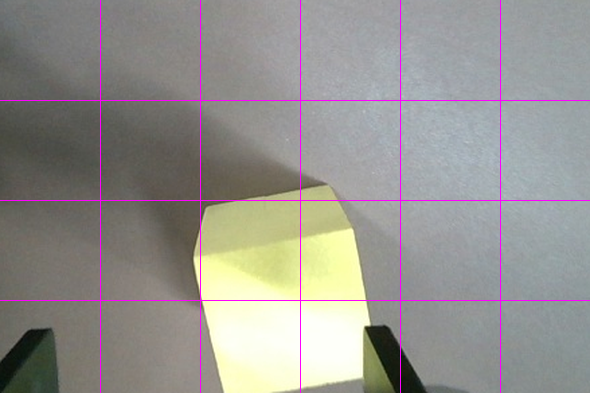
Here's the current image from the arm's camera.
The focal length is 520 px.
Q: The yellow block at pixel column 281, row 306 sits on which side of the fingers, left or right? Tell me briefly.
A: Right, as far as I can tell.
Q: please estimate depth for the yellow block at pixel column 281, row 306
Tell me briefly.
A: Looks like 19.3 centimeters.
